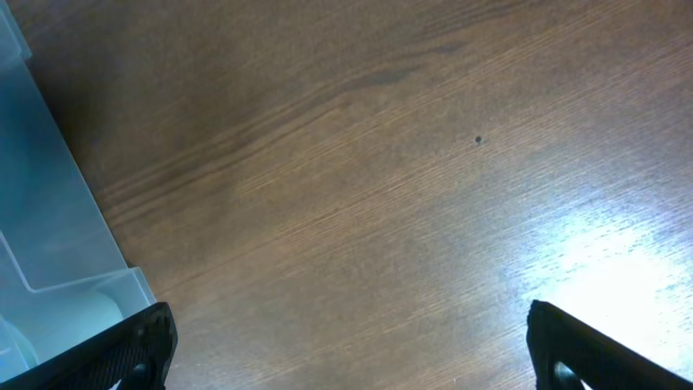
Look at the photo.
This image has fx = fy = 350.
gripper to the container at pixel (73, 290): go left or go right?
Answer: left
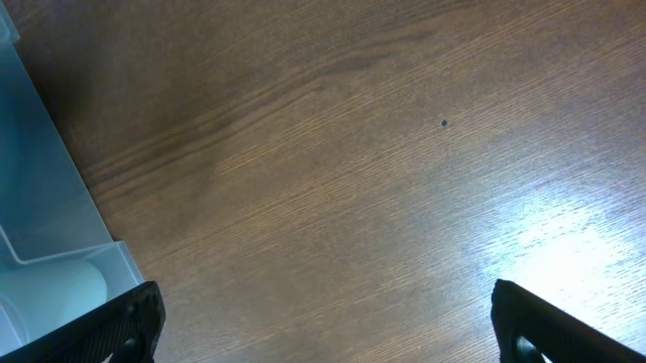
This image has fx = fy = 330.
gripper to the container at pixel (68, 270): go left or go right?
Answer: left
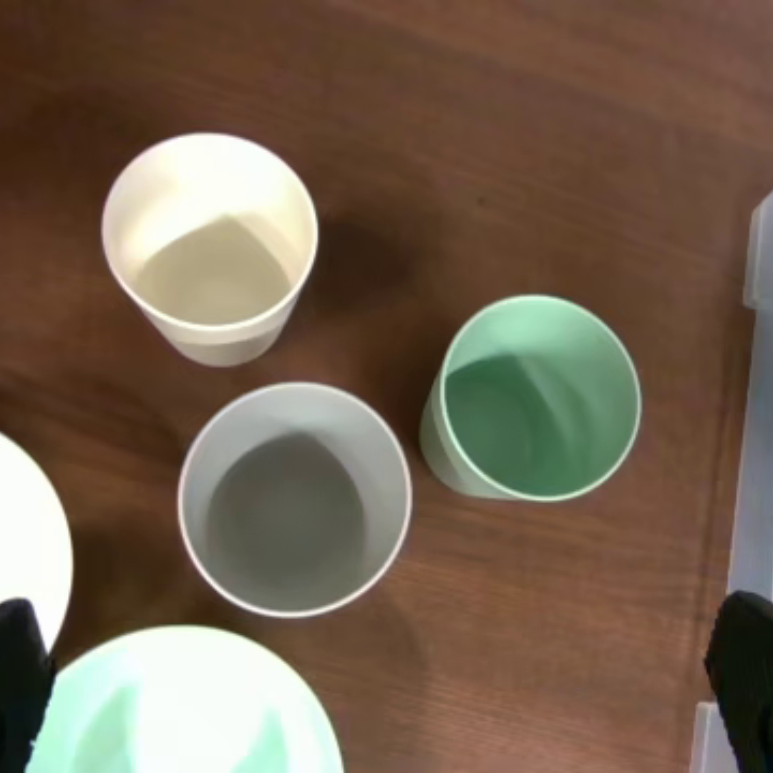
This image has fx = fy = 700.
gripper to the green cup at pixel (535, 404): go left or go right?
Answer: right
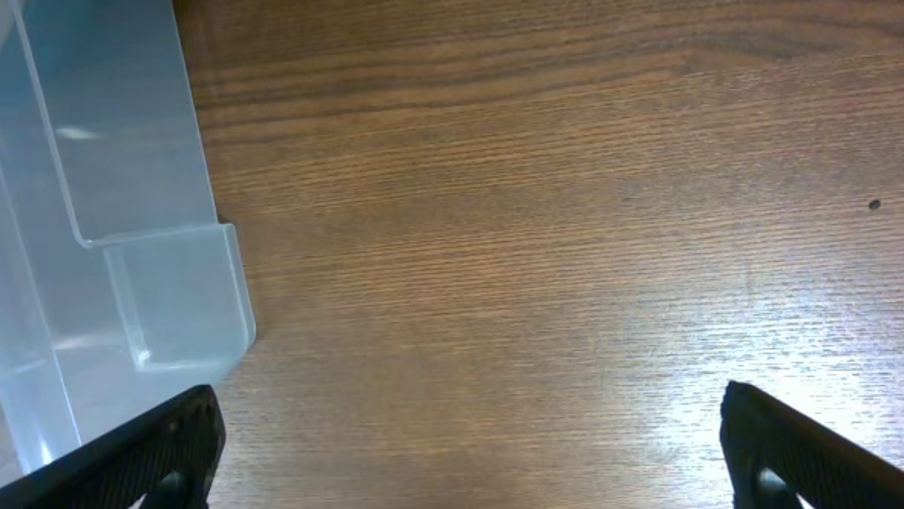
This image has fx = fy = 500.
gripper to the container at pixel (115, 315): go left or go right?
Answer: left
